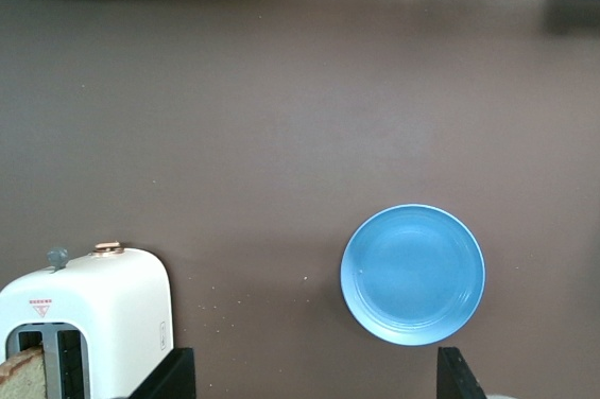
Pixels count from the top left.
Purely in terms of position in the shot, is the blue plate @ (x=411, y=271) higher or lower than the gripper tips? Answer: Higher
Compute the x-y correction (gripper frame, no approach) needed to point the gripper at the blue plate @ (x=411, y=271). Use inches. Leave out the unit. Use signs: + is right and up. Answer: [+4.2, -2.9]
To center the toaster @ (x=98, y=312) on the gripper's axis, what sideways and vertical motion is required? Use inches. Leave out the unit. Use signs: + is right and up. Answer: [-9.9, -3.2]
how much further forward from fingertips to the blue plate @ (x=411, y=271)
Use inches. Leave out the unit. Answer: 16.3
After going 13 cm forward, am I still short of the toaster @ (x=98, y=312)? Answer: Yes
